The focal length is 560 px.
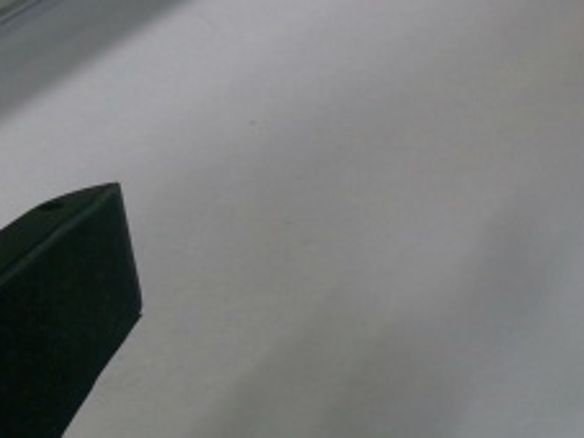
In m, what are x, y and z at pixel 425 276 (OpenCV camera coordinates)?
(0.036, 0.015, 0.145)

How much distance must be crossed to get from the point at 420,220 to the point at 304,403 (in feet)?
0.19

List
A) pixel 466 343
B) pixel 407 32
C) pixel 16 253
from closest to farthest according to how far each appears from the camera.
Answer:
pixel 16 253 → pixel 466 343 → pixel 407 32

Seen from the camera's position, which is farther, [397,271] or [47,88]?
[47,88]

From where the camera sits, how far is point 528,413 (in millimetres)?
124

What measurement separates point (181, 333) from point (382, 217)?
6.1 cm

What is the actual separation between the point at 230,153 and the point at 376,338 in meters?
0.07

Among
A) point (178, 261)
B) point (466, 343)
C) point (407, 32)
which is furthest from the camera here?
point (407, 32)

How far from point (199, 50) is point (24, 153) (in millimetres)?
64

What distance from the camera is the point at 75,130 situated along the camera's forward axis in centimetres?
18.5

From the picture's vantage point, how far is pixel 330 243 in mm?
153

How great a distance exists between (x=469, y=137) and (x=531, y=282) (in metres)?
0.05

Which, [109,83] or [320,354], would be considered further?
[109,83]

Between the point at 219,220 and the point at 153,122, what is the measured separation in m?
0.04

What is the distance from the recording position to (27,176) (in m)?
0.18

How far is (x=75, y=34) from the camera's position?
207 millimetres

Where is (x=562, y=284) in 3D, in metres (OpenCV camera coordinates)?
(0.071, 0.017, 0.139)

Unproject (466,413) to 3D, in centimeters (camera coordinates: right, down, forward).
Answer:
(4.1, 4.6, 12.6)

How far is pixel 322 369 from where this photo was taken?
0.14m

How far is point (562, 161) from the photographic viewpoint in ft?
0.52

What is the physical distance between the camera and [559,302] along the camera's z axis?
0.14m

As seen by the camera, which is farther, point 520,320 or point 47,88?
point 47,88

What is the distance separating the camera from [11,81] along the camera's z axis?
0.653 ft
